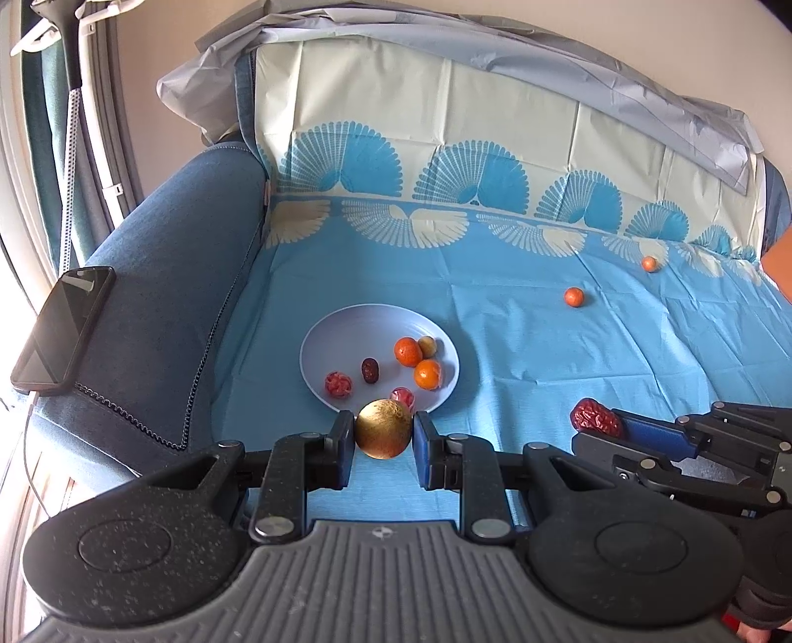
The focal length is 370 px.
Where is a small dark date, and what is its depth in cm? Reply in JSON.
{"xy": [370, 369], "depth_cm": 43.5}
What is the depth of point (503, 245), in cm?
71.4
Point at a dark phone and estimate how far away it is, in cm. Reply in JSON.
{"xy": [75, 287], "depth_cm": 27.2}
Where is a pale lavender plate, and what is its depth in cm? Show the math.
Location: (353, 333)
Edge pixels: (300, 361), (457, 355)
Apparent size = √((457 - 300)² + (361 - 355)²) = 157 px
True size ≈ 19.6 cm
Depth = focal length × true size / apparent size = 370 × 19.6 / 157 = 46.2 cm
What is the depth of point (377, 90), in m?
0.62
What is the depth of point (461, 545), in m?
0.06
